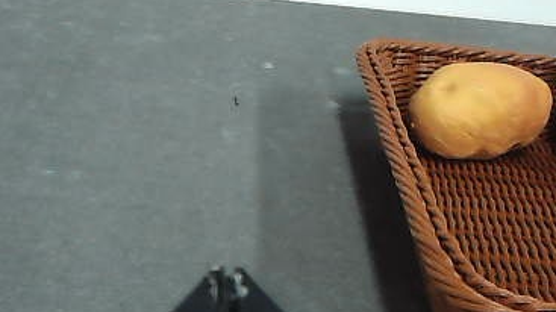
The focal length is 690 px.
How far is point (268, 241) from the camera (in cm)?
36.6
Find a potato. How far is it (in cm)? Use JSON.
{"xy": [474, 109], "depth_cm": 41.6}
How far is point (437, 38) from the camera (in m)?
0.684
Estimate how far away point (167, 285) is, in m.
0.328
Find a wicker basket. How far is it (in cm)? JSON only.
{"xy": [547, 311], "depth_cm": 23.9}
